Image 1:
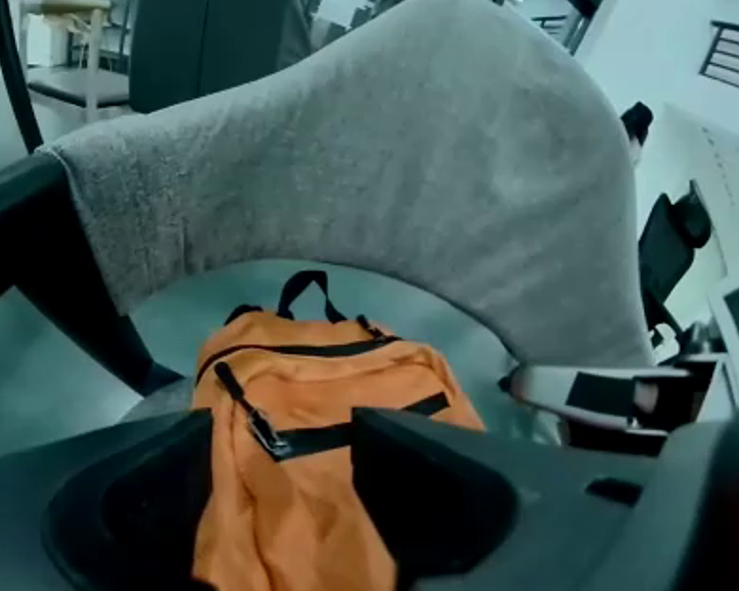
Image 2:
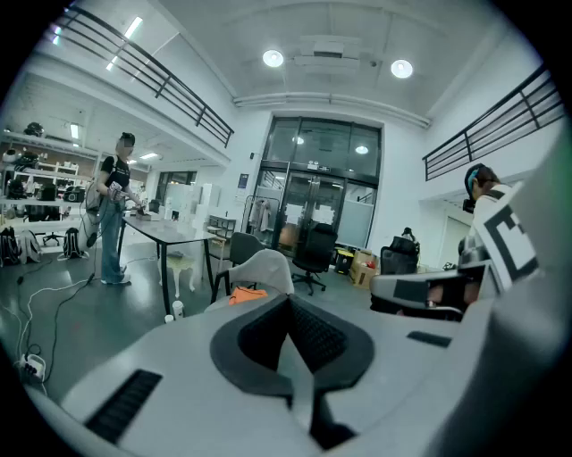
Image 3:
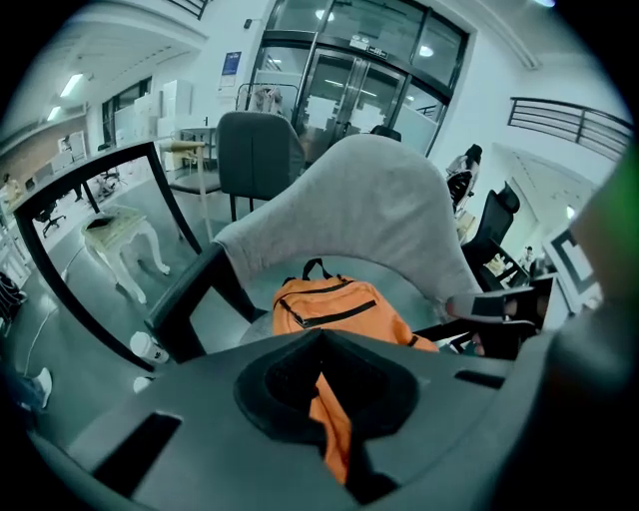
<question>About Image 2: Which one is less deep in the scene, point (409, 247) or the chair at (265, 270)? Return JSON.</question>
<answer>{"value": "chair at (265, 270)"}</answer>
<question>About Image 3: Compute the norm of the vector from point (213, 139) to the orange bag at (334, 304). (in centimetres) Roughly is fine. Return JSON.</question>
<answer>{"value_cm": 325}</answer>
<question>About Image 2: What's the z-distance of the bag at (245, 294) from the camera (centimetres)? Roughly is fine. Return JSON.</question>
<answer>{"value_cm": 82}</answer>
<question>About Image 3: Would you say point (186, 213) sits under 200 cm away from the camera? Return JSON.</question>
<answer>{"value": true}</answer>
